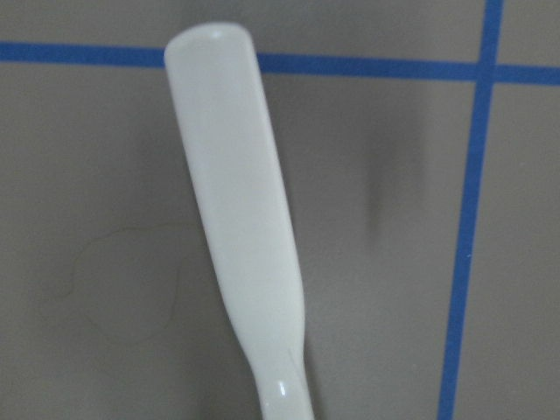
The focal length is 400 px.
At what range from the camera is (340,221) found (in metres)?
0.23

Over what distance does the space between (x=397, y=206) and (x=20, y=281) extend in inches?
8.74

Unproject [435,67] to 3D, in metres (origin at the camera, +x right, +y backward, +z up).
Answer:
(0.084, -0.221, 0.077)

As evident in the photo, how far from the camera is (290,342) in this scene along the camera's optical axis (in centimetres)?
19.5

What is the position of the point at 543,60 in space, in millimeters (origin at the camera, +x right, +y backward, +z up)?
(145, -222, 82)

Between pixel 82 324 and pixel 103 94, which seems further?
pixel 82 324

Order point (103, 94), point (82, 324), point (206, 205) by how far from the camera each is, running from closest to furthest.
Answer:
point (206, 205) → point (103, 94) → point (82, 324)

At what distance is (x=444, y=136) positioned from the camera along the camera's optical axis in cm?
22.7

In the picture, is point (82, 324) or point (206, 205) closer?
point (206, 205)

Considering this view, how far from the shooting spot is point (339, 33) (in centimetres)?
21.7

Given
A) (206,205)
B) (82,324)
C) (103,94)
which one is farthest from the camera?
(82,324)

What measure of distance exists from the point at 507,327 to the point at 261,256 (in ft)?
0.55

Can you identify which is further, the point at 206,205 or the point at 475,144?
the point at 475,144

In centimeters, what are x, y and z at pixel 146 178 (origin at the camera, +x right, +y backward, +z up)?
(-7.5, -22.6, 1.7)

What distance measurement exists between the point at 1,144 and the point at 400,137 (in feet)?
0.72

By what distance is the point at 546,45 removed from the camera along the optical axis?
22.1cm

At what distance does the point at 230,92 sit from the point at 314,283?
4.77 inches

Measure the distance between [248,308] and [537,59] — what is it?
20.6 centimetres

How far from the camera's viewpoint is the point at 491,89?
224 mm

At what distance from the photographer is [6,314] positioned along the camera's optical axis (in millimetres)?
236

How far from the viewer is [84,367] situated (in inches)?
9.54

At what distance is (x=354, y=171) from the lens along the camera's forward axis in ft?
0.75

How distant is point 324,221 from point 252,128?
3.11 inches
